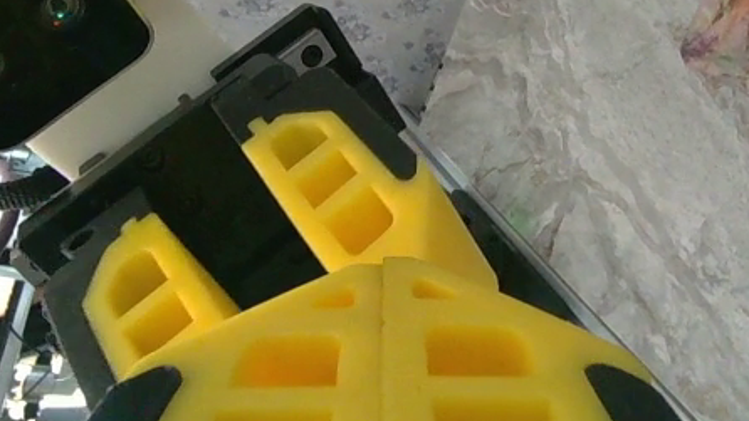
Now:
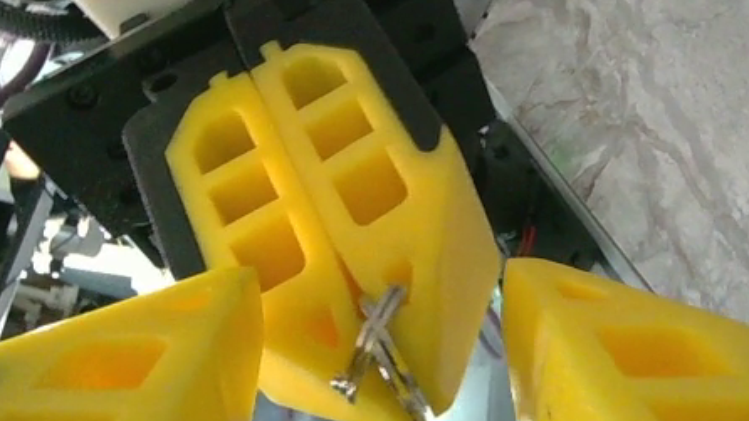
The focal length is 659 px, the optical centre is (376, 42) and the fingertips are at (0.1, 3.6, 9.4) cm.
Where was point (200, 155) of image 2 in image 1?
[114, 300]
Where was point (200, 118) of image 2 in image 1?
[113, 265]
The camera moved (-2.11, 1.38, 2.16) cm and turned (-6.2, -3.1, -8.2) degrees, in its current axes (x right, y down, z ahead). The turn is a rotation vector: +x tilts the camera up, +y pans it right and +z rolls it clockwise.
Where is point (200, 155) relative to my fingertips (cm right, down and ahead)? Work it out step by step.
In image 1: (114, 300)
Lens distortion: small
With the camera's turn undone = (114, 300) rotated by (6.2, 3.1, 8.2) degrees = (135, 182)
Disparity in x = 135 - 200 = -65 px
Pixels from centre = 135 - 376 = -241 px
Depth = (focal length * move right - pixels from centre * move ahead) / disparity = (659 * (-2.11) - (-241) * 2.16) / (-65) = (-1390.49 - (-520.56)) / (-65) = -869.93 / (-65) = 13.4 cm
Right of the camera = (x - centre x) * depth / focal length = (200 - 376) * 13.4 / 659 = -3.6 cm
Down from the camera = (y - centre y) * depth / focal length = (155 - 42) * 13.4 / 659 = 2.3 cm
From the fingertips = (right, down, depth) - fingertips = (-3.6, 2.3, 13.4) - (0.1, 3.6, 9.4) = (-3.7, -1.3, 4.0) cm
Between the fingers? no
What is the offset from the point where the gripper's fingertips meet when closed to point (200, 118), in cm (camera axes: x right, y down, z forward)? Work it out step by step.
In image 1: (113, 265)
Lens distortion: small
With the camera's turn undone = (113, 265) rotated by (6.2, 3.1, 8.2) degrees = (137, 150)
Disparity in x = 137 - 200 = -63 px
Pixels from centre = 137 - 376 = -239 px
Depth = (focal length * move right - pixels from centre * move ahead) / disparity = (659 * (-2.11) - (-239) * 2.16) / (-63) = (-1390.49 - (-516.24)) / (-63) = -874.25 / (-63) = 13.9 cm
Right of the camera = (x - centre x) * depth / focal length = (200 - 376) * 13.9 / 659 = -3.7 cm
Down from the camera = (y - centre y) * depth / focal length = (118 - 42) * 13.9 / 659 = 1.6 cm
From the fingertips = (right, down, depth) - fingertips = (-3.7, 1.6, 13.9) - (0.1, 3.6, 9.4) = (-3.8, -2.0, 4.5) cm
Between the fingers? no
